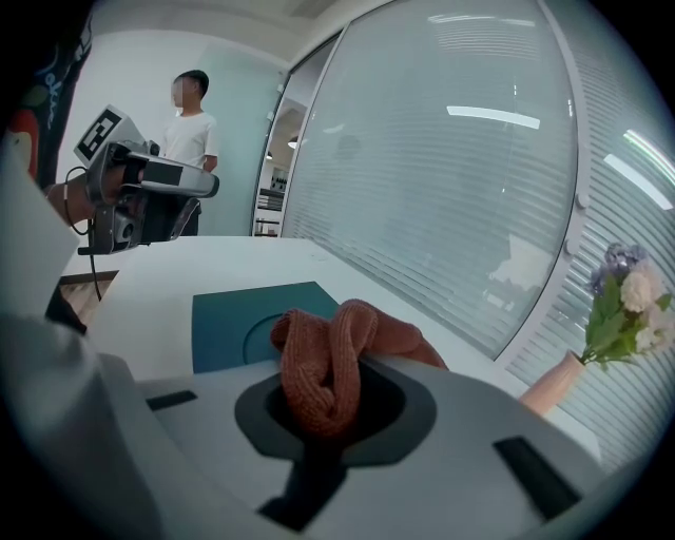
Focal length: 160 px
- How far is the flat teal box at (254, 322) from me, looking through this camera? A rough figure will do.
- 13 centimetres.
- The point at (477, 232) — depth? A rough figure will do.
- 29 centimetres.
- Could you work out the distance between the point at (339, 282) and the flat teal box at (254, 322)? A rough figure will do.
- 31 centimetres.
- Which one is closer up, the point at (343, 166) or the point at (207, 178)?
- The point at (207, 178).
- Estimate the depth separation of the point at (269, 140) relative to the point at (390, 166). A rough figure will do.
- 92 centimetres.
- depth from camera for the point at (294, 176)
A rough figure will do.
- 83 centimetres.
